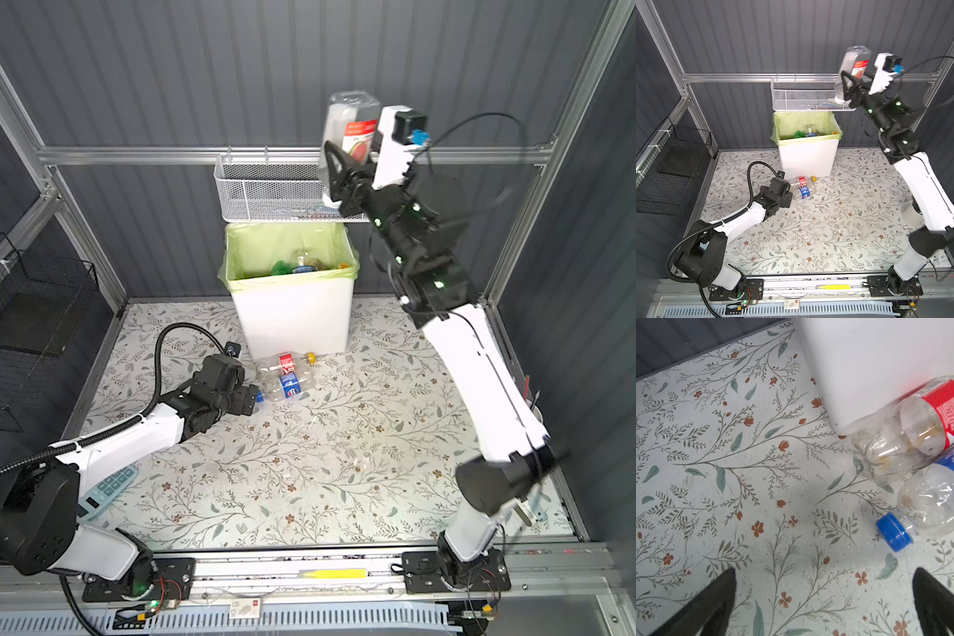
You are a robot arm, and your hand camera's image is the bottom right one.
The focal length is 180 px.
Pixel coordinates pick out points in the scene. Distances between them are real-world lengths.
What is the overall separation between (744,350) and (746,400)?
108 mm

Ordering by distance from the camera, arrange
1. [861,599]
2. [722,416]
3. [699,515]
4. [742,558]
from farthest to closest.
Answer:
[722,416] > [699,515] > [742,558] > [861,599]

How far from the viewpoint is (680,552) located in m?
0.26

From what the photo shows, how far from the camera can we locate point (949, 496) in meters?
0.12

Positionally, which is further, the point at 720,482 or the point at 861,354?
the point at 720,482

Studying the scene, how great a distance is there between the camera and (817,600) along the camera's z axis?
0.18 metres

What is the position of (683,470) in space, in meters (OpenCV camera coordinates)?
(-0.164, -0.009, 0.299)

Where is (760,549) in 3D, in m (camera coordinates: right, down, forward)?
(-0.038, 0.079, 0.218)

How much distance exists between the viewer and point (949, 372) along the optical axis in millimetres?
159

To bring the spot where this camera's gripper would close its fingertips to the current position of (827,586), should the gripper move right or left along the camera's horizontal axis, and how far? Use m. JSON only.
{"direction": "right", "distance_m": 0.019}

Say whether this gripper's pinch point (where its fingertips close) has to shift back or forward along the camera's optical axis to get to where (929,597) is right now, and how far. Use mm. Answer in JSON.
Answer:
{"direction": "back", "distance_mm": 23}

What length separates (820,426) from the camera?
23.9 cm

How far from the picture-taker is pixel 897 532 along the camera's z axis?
0.14m

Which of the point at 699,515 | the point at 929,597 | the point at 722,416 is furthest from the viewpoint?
the point at 722,416

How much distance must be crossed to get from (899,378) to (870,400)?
31 millimetres

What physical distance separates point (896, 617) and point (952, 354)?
0.757ft

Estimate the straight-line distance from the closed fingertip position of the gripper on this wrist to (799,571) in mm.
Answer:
111

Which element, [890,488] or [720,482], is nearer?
[890,488]

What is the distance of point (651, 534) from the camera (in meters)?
0.28

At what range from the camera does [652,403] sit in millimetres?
378

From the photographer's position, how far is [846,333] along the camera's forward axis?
111 mm

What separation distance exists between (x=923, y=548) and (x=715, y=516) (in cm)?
24.8

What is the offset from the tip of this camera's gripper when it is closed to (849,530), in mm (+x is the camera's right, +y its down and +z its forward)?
(46, 3, 95)

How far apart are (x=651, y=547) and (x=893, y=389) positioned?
1.153ft

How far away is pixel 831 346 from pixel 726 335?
370 mm

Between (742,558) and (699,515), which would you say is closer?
(742,558)

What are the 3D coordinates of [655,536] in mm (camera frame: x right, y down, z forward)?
(-186, 76, 279)
